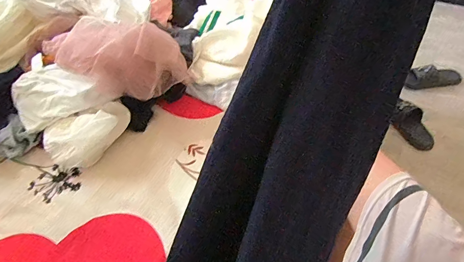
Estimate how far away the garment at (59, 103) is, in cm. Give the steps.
Opposite edges: (21, 75), (106, 150)
Real size: about 24.8 cm
Apparent size = sqrt((106 - 21)^2 + (150 - 75)^2) = 113 px
Focal length: about 320 px
Distance = focal length * real size / apparent size = 320 * 24.8 / 113 = 70.2 cm
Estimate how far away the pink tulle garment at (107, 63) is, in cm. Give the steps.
Opposite edges: (41, 50), (186, 64)
Real size: about 33.2 cm
Apparent size = sqrt((186 - 41)^2 + (64 - 50)^2) = 146 px
Distance = focal length * real size / apparent size = 320 * 33.2 / 146 = 72.8 cm
